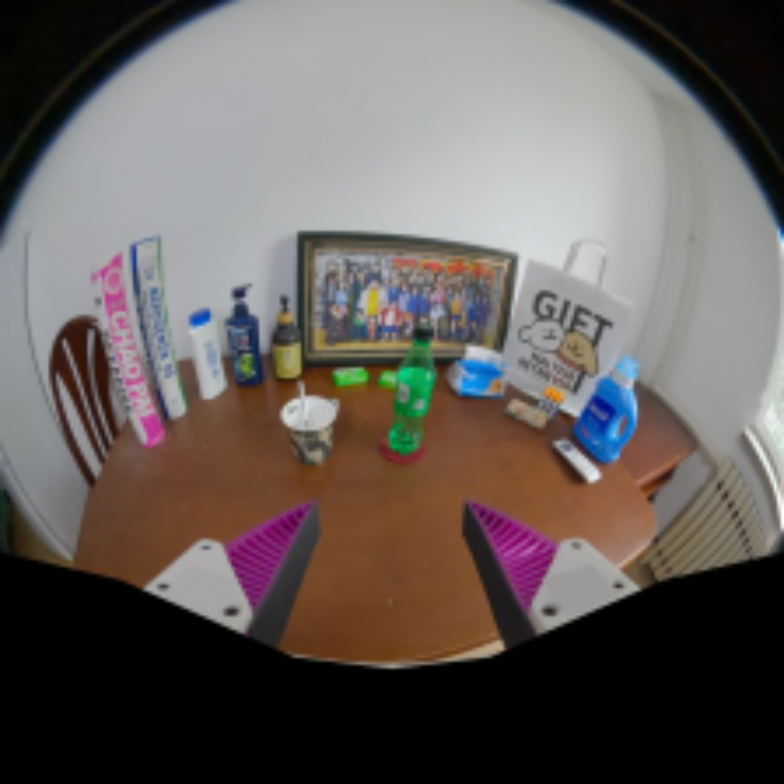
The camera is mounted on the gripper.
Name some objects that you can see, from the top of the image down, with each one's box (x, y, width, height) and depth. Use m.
- framed group photo: [298, 231, 220, 133], 0.766 m
- white gift bag: [504, 238, 130, 178], 0.674 m
- dark blue pump bottle: [224, 284, 38, 101], 0.614 m
- brown pump bottle: [273, 298, 28, 80], 0.671 m
- white shampoo bottle: [189, 308, 39, 91], 0.599 m
- green soda bottle: [388, 326, 50, 129], 0.478 m
- blue wipes package: [448, 346, 56, 53], 0.749 m
- blue detergent bottle: [574, 357, 63, 105], 0.572 m
- patterned cup: [280, 396, 60, 70], 0.548 m
- white remote control: [553, 438, 49, 45], 0.616 m

